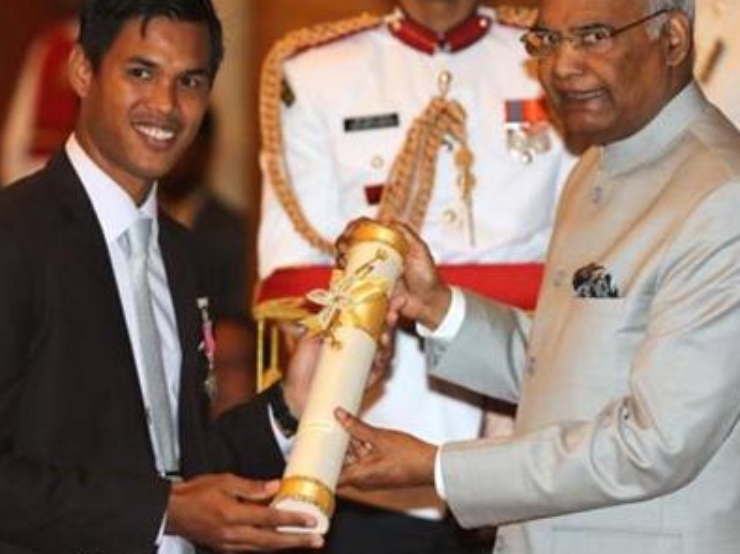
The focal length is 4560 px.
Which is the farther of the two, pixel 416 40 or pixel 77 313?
pixel 416 40

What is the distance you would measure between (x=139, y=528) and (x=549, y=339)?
0.83 metres

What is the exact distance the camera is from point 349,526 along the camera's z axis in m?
9.04

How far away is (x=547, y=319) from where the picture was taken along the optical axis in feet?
24.5

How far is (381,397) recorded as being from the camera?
908 cm

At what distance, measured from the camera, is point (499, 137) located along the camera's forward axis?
9.17 m

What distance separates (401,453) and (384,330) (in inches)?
12.5

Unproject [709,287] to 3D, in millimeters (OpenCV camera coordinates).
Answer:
(518, 16, 6977)

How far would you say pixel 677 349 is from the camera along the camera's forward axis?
22.8 ft

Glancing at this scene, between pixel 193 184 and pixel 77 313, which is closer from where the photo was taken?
pixel 77 313

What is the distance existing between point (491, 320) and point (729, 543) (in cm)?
95

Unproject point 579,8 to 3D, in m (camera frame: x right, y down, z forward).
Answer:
(0.33, -0.43, 7.28)

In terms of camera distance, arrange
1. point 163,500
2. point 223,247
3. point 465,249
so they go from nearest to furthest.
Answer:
1. point 163,500
2. point 465,249
3. point 223,247

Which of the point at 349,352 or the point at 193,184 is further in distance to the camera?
the point at 193,184

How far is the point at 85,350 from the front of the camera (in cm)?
711

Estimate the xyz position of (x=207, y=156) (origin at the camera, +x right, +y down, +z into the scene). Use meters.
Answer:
(-0.50, -0.37, 13.96)

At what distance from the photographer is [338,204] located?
30.3 ft

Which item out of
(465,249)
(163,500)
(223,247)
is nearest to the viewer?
(163,500)

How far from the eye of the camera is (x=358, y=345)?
726 centimetres

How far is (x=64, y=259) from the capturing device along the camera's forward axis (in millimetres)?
7136

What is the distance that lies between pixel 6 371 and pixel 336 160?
234 cm

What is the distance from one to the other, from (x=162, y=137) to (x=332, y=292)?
14.8 inches

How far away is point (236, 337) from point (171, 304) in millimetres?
5111
